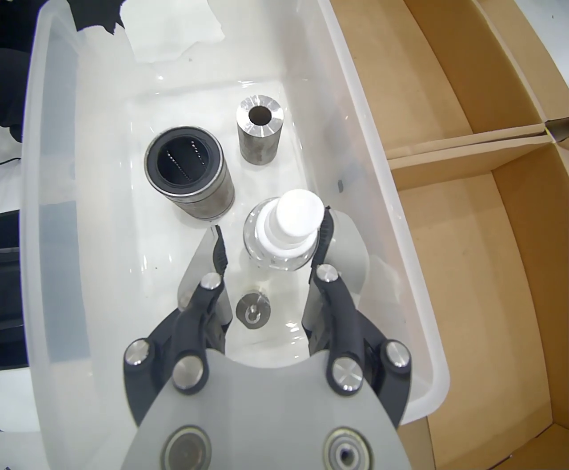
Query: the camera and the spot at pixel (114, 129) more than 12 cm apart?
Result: yep
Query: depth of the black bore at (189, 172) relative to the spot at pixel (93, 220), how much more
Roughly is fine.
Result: 4 cm
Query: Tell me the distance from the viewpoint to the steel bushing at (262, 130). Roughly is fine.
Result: 17 cm
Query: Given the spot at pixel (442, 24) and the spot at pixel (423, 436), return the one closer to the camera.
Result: the spot at pixel (423, 436)
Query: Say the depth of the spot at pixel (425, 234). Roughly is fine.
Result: 21 cm
